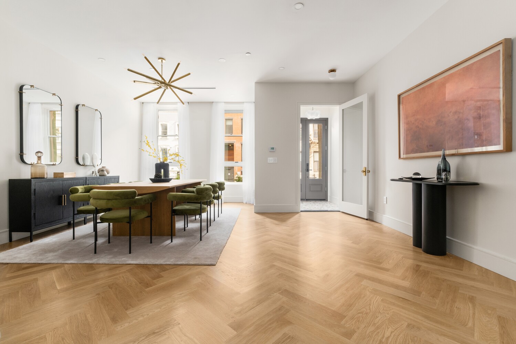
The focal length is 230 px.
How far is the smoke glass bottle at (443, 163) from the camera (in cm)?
271.4
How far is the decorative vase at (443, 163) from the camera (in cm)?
271.4
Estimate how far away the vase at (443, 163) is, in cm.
271.4
